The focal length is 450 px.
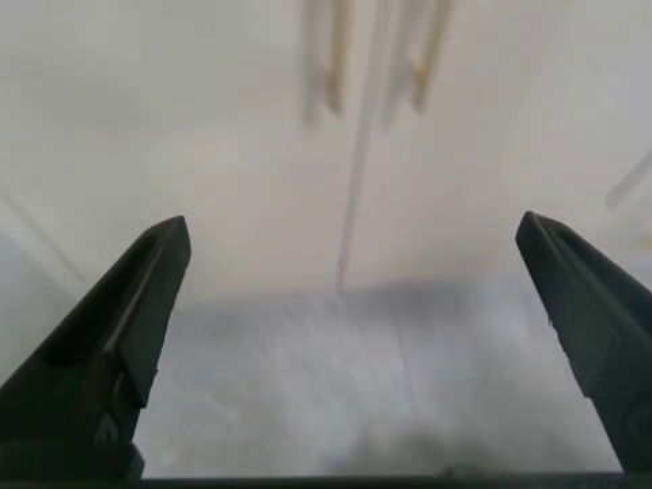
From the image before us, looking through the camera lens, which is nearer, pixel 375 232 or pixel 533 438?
pixel 375 232

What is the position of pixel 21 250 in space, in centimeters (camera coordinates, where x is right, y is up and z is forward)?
(-38.8, -0.8, 55.9)

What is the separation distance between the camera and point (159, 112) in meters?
0.425

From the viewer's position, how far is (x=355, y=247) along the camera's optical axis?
27.62 inches

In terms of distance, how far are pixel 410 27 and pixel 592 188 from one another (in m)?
0.440

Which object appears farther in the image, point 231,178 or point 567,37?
point 231,178

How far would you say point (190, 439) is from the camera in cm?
75.7

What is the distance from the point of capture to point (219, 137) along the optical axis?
466 mm

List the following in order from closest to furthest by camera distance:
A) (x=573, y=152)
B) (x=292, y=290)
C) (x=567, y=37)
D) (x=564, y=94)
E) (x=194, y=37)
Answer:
(x=194, y=37) → (x=567, y=37) → (x=564, y=94) → (x=573, y=152) → (x=292, y=290)

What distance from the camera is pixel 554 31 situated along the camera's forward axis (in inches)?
16.61

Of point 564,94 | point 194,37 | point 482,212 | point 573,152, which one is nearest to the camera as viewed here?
point 194,37

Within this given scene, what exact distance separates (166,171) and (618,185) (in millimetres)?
645

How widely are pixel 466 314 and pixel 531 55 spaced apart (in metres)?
0.598

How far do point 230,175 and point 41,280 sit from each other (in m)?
0.317

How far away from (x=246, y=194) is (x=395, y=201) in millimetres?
205

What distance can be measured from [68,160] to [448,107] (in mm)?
404

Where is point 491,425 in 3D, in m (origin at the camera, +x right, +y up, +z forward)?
(0.300, -0.330, 0.806)

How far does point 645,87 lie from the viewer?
1.667ft

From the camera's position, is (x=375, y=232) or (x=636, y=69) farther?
(x=375, y=232)

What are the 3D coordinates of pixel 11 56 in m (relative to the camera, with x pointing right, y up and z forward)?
(-0.255, 0.152, 0.357)

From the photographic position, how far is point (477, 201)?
25.58 inches

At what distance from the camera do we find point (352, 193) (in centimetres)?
58.3

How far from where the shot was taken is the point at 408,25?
0.390m
